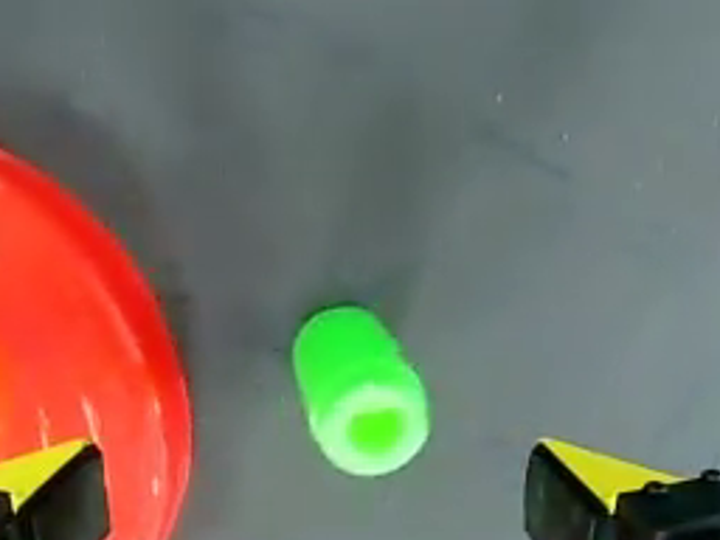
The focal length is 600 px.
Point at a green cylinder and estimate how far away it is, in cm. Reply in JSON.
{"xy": [364, 400], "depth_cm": 11.5}
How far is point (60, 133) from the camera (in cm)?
15.1
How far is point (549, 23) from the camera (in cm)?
16.4
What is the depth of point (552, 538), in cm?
10.1
